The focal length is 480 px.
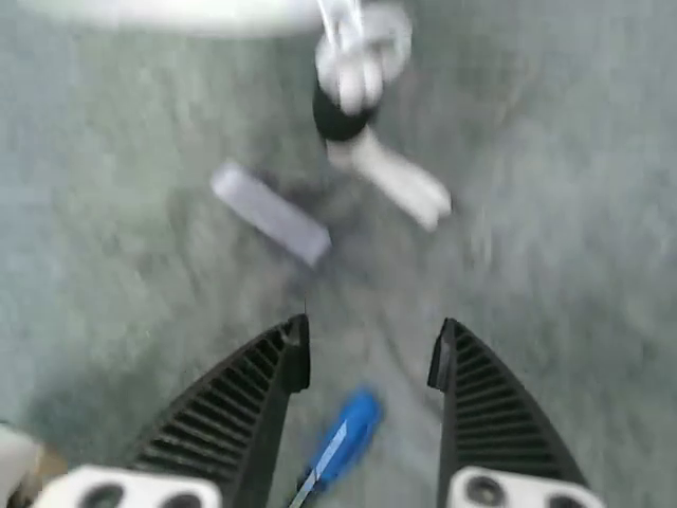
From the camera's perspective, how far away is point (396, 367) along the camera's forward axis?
0.22 metres

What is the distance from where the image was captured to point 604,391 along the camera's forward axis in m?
0.21

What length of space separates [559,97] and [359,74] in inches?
4.60

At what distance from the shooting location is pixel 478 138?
0.756ft

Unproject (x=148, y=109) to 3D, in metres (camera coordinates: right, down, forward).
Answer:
(-0.105, -0.076, 0.251)

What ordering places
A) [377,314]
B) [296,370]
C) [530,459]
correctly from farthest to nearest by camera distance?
[377,314] → [296,370] → [530,459]

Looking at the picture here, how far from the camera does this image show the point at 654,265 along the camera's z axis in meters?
0.21

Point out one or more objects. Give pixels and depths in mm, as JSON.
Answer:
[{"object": "eraser", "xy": [270, 215], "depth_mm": 220}, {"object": "blue pen", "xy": [339, 448], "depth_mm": 203}]

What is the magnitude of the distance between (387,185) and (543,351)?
10.3cm

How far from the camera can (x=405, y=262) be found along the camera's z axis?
0.22m

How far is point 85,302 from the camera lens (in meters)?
0.24

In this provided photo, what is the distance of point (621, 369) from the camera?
8.17 inches

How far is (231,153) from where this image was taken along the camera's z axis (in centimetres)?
24.2

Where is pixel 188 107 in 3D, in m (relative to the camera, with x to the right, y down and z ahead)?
(-0.083, -0.077, 0.249)

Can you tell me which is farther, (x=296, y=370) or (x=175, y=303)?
(x=175, y=303)

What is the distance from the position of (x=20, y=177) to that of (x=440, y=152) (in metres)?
0.22

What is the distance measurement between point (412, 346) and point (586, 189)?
0.355 feet
